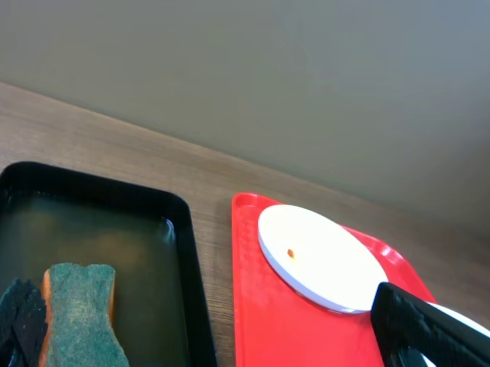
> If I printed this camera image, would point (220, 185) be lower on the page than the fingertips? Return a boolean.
False
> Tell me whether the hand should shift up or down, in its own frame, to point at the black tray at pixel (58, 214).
Down
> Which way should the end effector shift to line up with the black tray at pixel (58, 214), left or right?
Left
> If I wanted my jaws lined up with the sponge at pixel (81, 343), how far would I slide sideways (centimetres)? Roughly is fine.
8 cm left
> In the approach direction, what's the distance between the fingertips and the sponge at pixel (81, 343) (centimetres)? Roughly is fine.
About 7 cm
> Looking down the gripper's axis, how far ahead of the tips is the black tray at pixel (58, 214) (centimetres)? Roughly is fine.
About 22 cm
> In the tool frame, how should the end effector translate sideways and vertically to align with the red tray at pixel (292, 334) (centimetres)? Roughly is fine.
8 cm right, 20 cm down
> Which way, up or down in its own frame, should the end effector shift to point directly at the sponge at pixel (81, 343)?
Down
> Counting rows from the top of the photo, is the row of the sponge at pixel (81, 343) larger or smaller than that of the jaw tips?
Larger
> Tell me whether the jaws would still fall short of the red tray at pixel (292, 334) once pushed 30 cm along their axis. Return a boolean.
False
